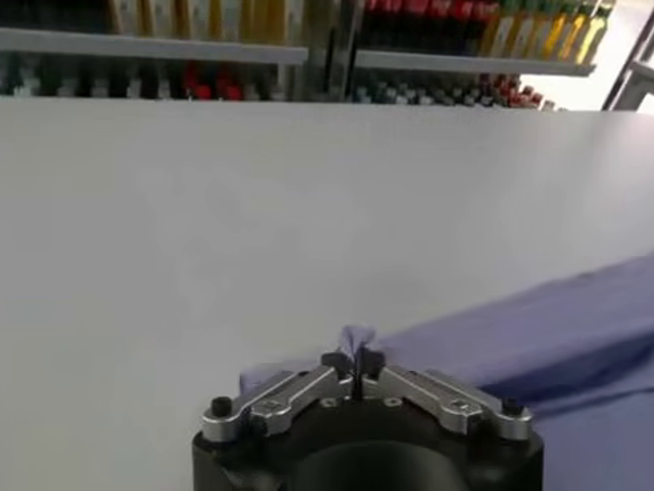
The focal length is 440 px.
[request] Guess how far the surface at x=116, y=303 is from the lens.
[reply] 282mm.
[request] Looking at this photo, what's the depth of the surface at x=418, y=251?
[reply] 376mm.
[request] Of the two, the surface at x=39, y=236 and the surface at x=572, y=431, which one is farther back?
[reply] The surface at x=39, y=236.
[request] I want to know how far the surface at x=200, y=311 is from the camera.
[reply] 287mm.
